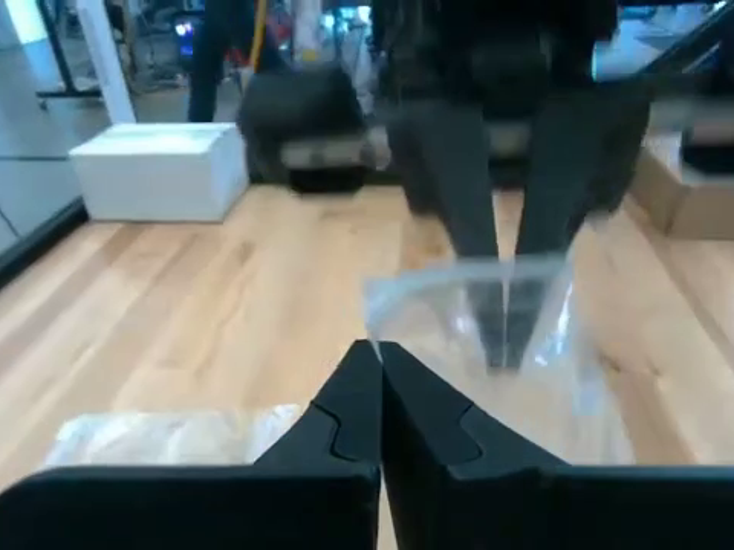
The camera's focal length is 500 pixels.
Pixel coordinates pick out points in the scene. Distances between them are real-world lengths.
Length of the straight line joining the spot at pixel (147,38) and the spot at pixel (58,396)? 187.3 in or so.
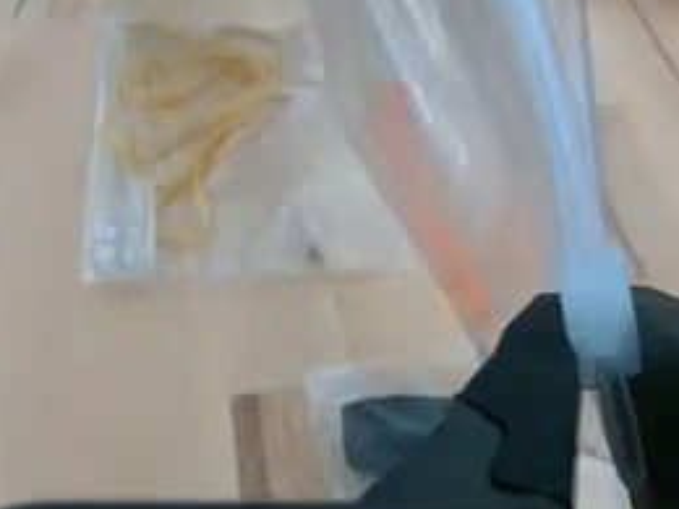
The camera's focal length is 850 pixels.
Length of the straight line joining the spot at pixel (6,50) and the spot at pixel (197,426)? 8.3 in or so.
